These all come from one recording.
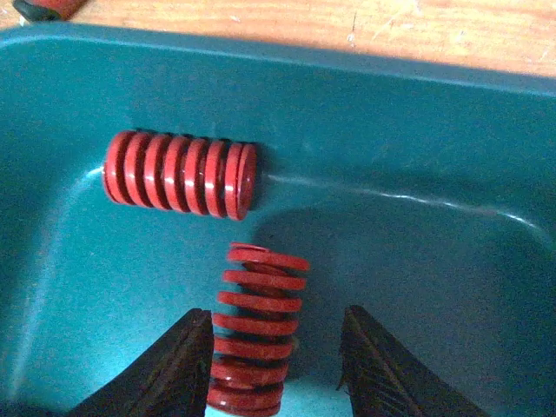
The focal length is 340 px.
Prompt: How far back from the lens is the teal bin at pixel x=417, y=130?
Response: 10.4 centimeters.

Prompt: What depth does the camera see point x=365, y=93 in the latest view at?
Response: 9.2 centimeters.

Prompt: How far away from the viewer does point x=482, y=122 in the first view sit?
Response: 9.5 centimeters.

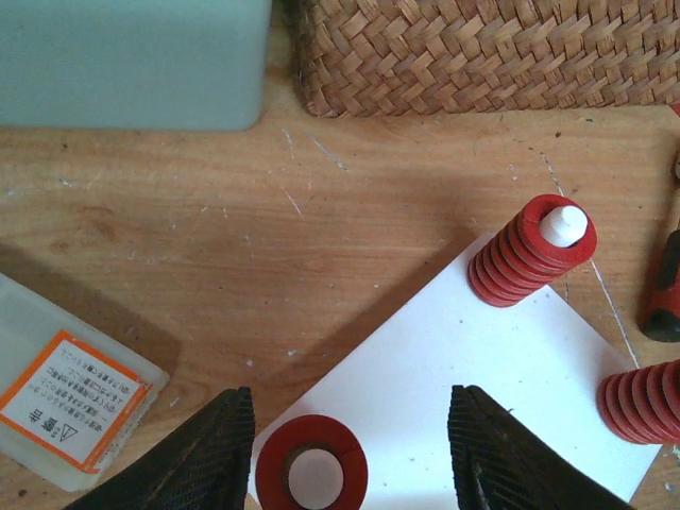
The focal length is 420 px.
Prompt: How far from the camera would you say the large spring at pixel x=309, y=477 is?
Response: 10.2 centimeters.

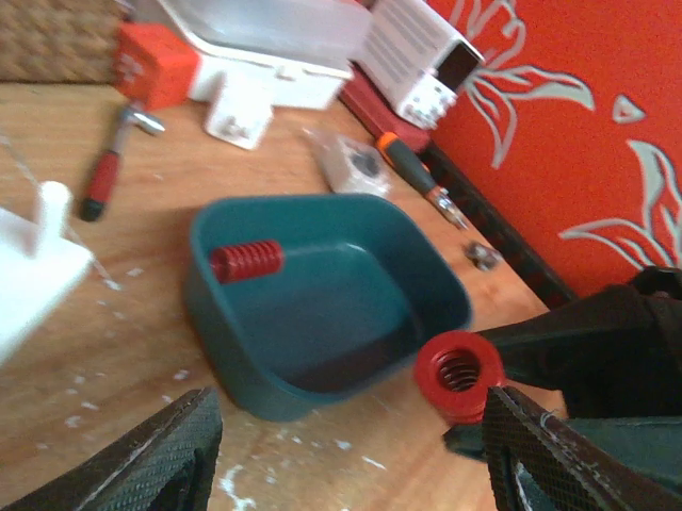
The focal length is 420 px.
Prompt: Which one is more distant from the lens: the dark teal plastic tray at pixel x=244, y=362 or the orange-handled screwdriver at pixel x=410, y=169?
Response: The orange-handled screwdriver.

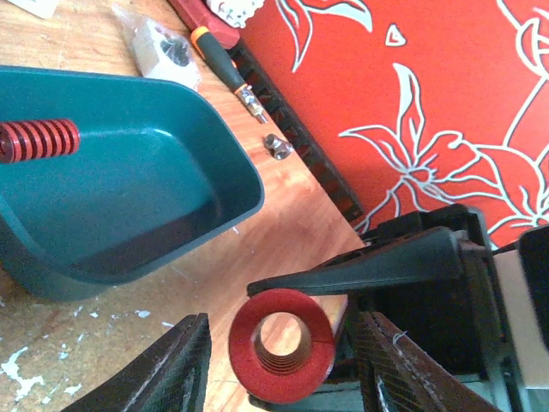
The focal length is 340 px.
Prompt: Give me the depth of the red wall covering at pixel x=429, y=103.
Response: 61.7 centimeters.

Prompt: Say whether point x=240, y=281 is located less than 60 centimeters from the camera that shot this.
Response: Yes.

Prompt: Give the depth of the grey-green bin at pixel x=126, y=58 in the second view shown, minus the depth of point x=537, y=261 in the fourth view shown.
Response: 4.8 centimeters.

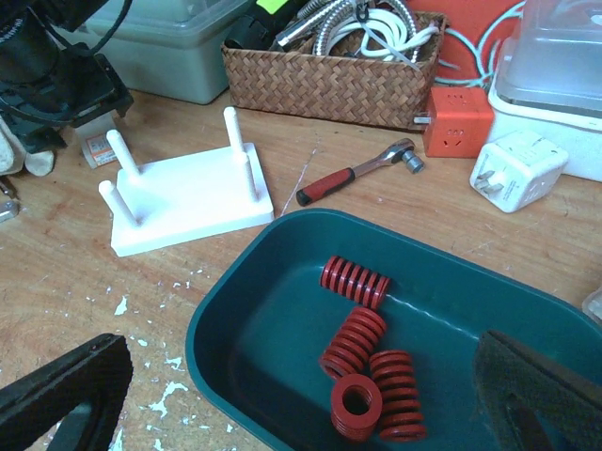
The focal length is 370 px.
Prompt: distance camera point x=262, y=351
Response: 28.0 centimeters.

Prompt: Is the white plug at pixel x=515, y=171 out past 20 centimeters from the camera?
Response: Yes.

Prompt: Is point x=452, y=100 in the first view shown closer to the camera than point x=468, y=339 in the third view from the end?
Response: Yes.

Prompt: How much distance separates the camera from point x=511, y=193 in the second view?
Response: 24.1 centimeters.

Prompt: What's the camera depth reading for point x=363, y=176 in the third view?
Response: 48.5 centimeters.

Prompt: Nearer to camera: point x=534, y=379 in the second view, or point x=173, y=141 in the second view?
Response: Point x=534, y=379 in the second view.

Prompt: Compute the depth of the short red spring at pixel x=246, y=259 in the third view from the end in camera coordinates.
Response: 32.2 centimeters.

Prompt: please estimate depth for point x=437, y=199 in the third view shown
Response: 63.2 centimeters.

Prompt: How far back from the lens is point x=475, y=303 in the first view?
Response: 12.9 centimeters.

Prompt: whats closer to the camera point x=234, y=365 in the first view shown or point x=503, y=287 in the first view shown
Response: Point x=234, y=365 in the first view shown.

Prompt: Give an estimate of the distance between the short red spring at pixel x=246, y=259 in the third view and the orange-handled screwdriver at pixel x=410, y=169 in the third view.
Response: 37.6 centimeters.

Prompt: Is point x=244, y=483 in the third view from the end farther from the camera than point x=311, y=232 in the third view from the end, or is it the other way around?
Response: Point x=311, y=232 in the third view from the end.

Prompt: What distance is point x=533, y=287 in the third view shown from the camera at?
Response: 68.6 centimeters.

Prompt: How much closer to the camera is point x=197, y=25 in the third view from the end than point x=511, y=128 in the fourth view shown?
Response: 16.2 centimeters.

